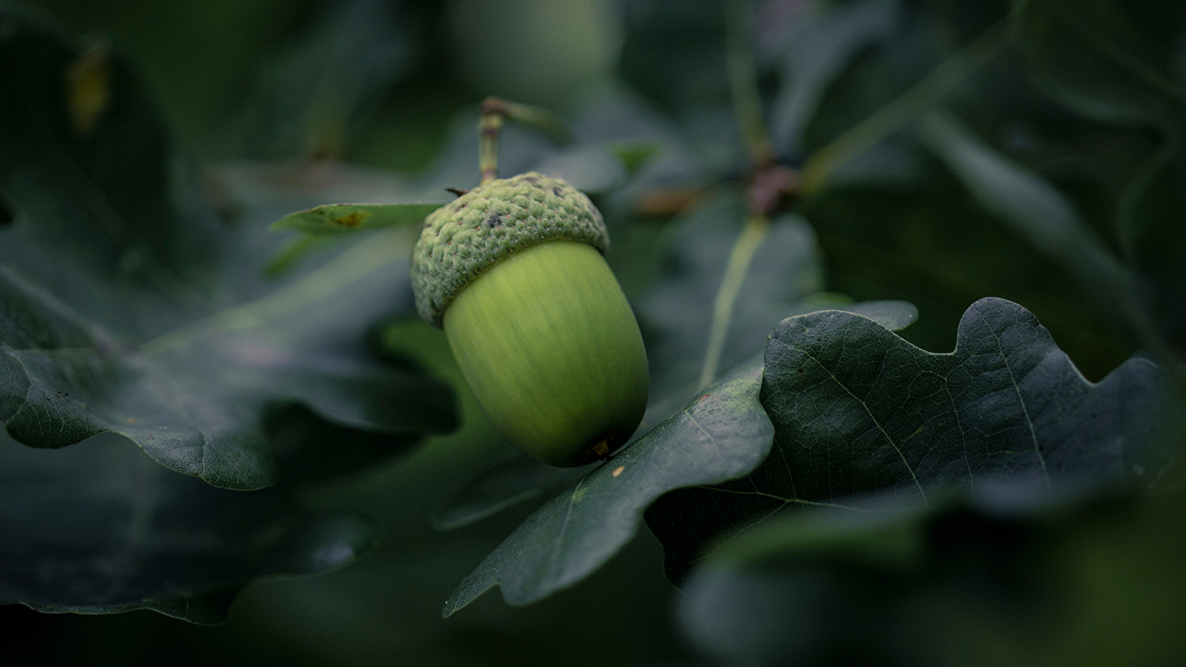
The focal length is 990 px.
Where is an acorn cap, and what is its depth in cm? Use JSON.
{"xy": [497, 233], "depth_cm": 9.4}
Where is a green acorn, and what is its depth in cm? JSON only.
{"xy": [535, 315], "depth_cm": 8.9}
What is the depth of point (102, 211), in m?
0.133
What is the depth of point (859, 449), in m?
0.086
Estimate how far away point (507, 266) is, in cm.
9.3
